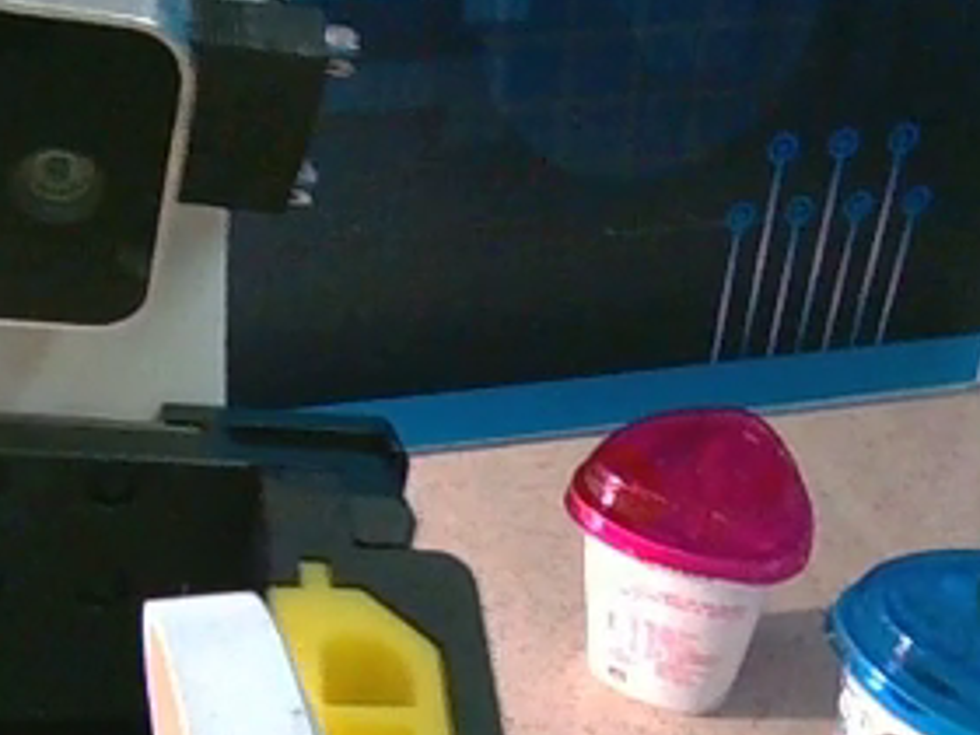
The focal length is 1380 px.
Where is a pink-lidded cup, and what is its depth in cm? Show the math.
Location: (691, 505)
Edge pixels: (677, 415), (716, 706)
Size in the image = √((716 − 677)² + (706 − 415)²) = 294 px
Actual size ≈ 12.6 cm
Distance from the camera = focal length × actual size ÷ size in the image = 1380 × 12.6 ÷ 294 = 59.1 cm
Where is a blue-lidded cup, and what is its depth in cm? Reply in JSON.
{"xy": [978, 663], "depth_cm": 47.6}
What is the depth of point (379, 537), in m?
0.17
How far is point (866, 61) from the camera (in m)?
0.75
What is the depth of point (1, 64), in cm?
12.7
